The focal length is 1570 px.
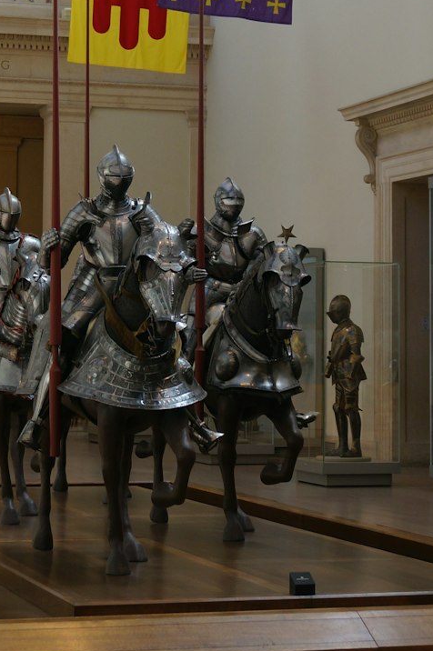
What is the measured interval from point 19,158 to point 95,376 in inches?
633

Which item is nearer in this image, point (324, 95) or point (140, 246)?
point (140, 246)

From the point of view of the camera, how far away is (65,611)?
658cm

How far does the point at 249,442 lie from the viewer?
1549 centimetres

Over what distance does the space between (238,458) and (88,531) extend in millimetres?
6431

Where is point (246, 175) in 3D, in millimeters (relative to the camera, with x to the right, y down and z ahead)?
(363, -1824, 19178)

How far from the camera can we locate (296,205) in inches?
693

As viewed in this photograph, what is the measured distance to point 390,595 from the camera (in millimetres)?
6965

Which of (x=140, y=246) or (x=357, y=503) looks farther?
(x=357, y=503)

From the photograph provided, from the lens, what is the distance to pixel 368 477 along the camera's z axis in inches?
529

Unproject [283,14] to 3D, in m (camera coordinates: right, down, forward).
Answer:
(0.56, -2.57, 12.88)

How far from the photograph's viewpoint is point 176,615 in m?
6.29

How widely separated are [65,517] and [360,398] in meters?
4.58

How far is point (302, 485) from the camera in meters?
13.4

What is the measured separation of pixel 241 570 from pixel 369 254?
8406 millimetres

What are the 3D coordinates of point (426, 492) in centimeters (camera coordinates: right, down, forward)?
(165, 131, 1268)

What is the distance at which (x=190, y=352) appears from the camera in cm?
941

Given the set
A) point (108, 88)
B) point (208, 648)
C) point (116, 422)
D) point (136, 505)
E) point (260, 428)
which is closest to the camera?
point (208, 648)

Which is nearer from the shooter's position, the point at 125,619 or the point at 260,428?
the point at 125,619

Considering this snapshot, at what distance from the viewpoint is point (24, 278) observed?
10.3 m

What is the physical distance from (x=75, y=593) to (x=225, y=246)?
377cm

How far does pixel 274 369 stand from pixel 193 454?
5.83ft

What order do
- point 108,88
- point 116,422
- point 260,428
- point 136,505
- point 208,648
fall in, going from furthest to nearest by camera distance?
1. point 108,88
2. point 260,428
3. point 136,505
4. point 116,422
5. point 208,648
